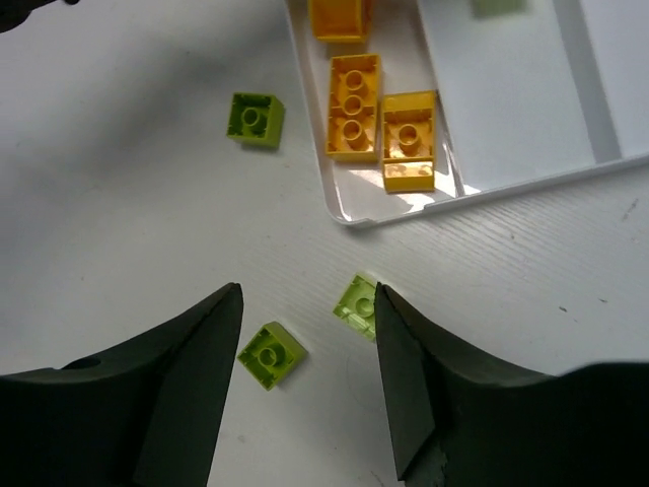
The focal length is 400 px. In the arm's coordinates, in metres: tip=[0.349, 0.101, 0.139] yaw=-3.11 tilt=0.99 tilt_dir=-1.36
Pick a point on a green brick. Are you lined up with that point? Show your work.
Green brick: at (355, 308)
Spot straight below the gripper: (359, 289)
Gap right in the picture ~ -0.002 m
Gap up in the picture ~ -0.012 m
Picture right, in the arm's axes = (cos(yaw), sin(yaw)) = (cos(-3.11), sin(-3.11)) = (-1.000, -0.032)
Picture up, in the arm's axes = (-sin(yaw), cos(yaw)) = (0.032, -1.000)
Move = gap right * picture right + gap up * picture up = -0.002 * (-1.000, -0.032) + (-0.012) * (0.032, -1.000) = (0.002, 0.012) m
Goal = tip + move = (0.349, 0.101) + (0.002, 0.012) = (0.351, 0.113) m
Length of the move = sqrt(0.002**2 + 0.012**2) = 0.012 m
Lined up (within 0.02 m)? 0.012 < 0.02, so yes
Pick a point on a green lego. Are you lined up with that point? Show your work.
Green lego: at (271, 355)
Spot straight below the gripper: (359, 289)
Gap right in the picture ~ -0.062 m
Gap up in the picture ~ -0.046 m
Picture right, in the arm's axes = (cos(yaw), sin(yaw)) = (cos(-3.11), sin(-3.11)) = (-1.000, -0.032)
Picture up, in the arm's axes = (-sin(yaw), cos(yaw)) = (0.032, -1.000)
Move = gap right * picture right + gap up * picture up = -0.062 * (-1.000, -0.032) + (-0.046) * (0.032, -1.000) = (0.061, 0.048) m
Goal = tip + move = (0.349, 0.101) + (0.061, 0.048) = (0.410, 0.149) m
Length of the move = sqrt(0.061**2 + 0.048**2) = 0.078 m
Lined up (within 0.02 m)? 0.078 >= 0.02, so no
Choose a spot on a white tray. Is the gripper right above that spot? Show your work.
White tray: at (546, 103)
Spot straight below the gripper: (359, 289)
Gap right in the picture ~ 0.115 m
Gap up in the picture ~ 0.113 m
Picture right, in the arm's axes = (cos(yaw), sin(yaw)) = (cos(-3.11), sin(-3.11)) = (-1.000, -0.032)
Picture up, in the arm's axes = (-sin(yaw), cos(yaw)) = (0.032, -1.000)
Move = gap right * picture right + gap up * picture up = 0.115 * (-1.000, -0.032) + 0.113 * (0.032, -1.000) = (-0.111, -0.117) m
Goal = tip + move = (0.349, 0.101) + (-0.111, -0.117) = (0.238, -0.016) m
Length of the move = sqrt((-0.111)**2 + (-0.117)**2) = 0.161 m
Lined up (within 0.02 m)? 0.161 >= 0.02, so no
